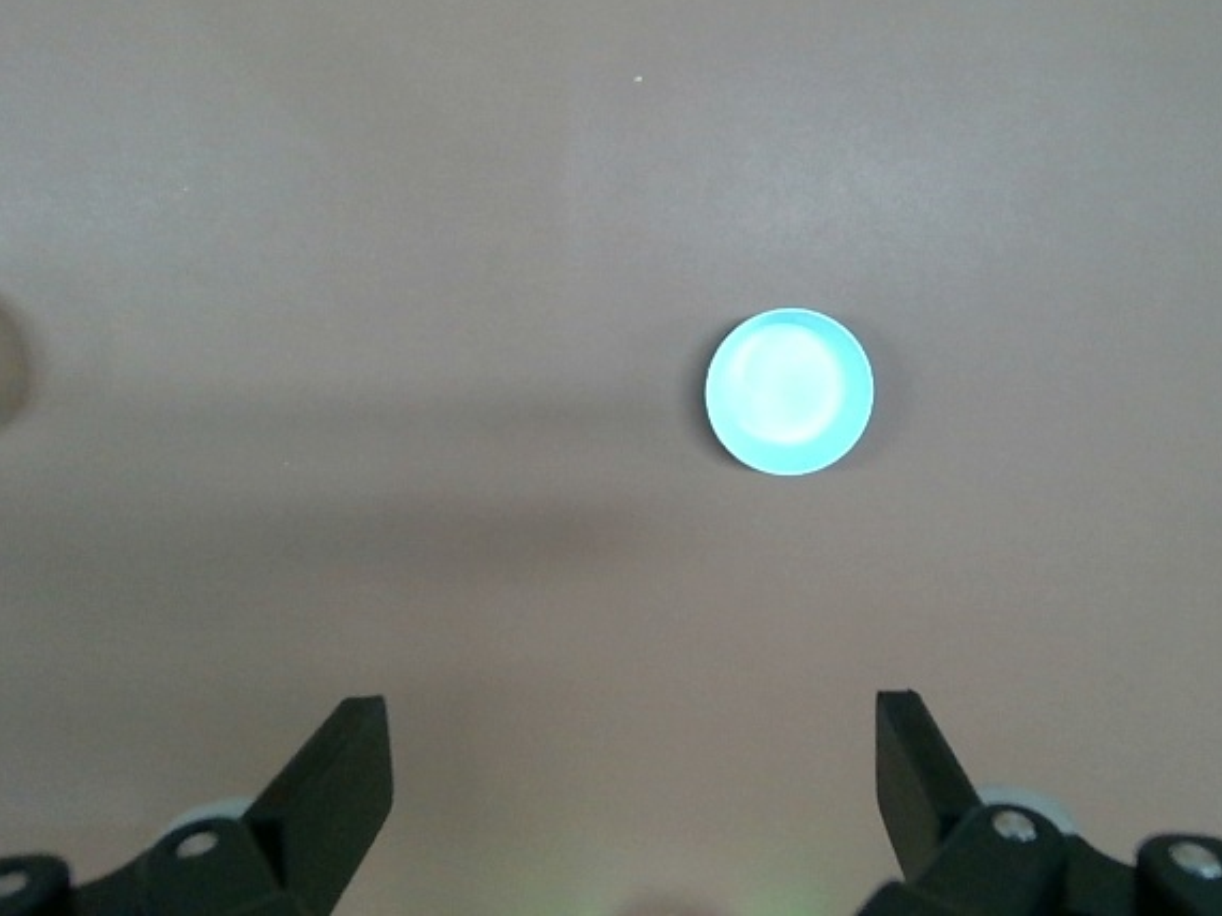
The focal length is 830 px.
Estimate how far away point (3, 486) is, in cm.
64.4
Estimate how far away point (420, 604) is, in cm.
65.7
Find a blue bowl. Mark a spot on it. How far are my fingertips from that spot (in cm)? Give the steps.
Where the fingertips would meet: at (633, 707), depth ≈ 16.4 cm
Blue bowl: at (788, 394), depth ≈ 60.6 cm
Ahead = object depth - fingertip depth = 60.6 - 16.4 = 44.2 cm
Right of the fingertips ≈ 8.4 cm
Down from the fingertips ≈ -6.8 cm
Distance = sqrt(ahead^2 + right^2 + down^2) = sqrt(44.2^2 + 8.4^2 + (-6.8)^2) = 45.5 cm
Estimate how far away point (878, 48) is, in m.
0.59
